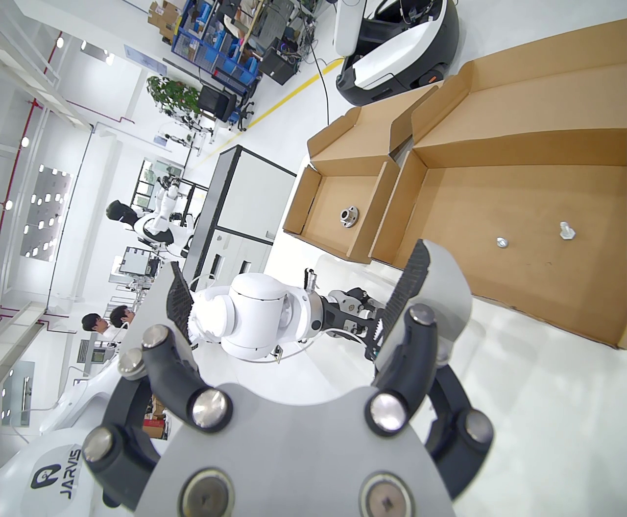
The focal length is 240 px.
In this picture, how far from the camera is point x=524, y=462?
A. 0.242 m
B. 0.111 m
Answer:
A. 0.242 m
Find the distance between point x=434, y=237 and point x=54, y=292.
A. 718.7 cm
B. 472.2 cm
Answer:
A. 718.7 cm
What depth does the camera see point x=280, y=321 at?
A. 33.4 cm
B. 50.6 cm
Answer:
A. 33.4 cm
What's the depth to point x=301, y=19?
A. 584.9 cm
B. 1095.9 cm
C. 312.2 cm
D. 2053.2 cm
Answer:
C. 312.2 cm
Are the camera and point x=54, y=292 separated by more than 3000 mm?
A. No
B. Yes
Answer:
B. Yes
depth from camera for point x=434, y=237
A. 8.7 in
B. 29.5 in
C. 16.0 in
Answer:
C. 16.0 in
